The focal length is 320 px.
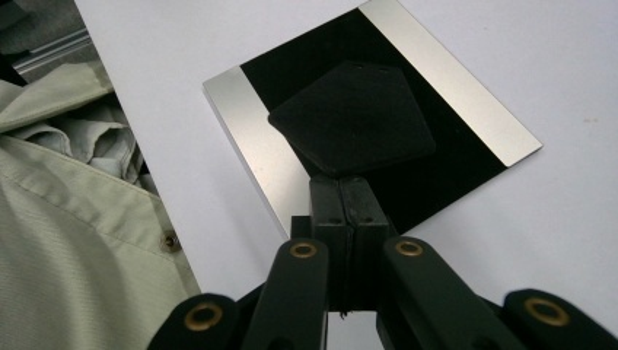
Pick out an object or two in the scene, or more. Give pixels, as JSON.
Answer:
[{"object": "plate", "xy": [379, 110]}]

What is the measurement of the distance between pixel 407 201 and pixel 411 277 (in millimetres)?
131

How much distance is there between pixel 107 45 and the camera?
0.821ft

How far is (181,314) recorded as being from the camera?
5.5cm

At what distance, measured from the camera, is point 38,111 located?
23.4 centimetres

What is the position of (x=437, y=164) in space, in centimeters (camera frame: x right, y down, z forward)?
(7.9, -0.7, 19.4)

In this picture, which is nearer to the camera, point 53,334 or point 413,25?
point 53,334

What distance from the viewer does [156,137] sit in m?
0.22

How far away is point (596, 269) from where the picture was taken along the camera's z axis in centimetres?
16.9

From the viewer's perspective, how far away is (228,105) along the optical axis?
0.721ft

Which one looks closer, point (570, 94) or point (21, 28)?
point (570, 94)

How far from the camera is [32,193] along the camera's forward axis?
8.35 inches

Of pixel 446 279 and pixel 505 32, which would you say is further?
pixel 505 32

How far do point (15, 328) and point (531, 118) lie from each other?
32.9cm

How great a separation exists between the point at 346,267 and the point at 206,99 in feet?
0.60

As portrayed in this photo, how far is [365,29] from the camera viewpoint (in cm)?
23.5

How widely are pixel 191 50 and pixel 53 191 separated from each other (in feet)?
0.47

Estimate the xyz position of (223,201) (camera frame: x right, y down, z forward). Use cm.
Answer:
(-5.3, 1.7, 19.7)
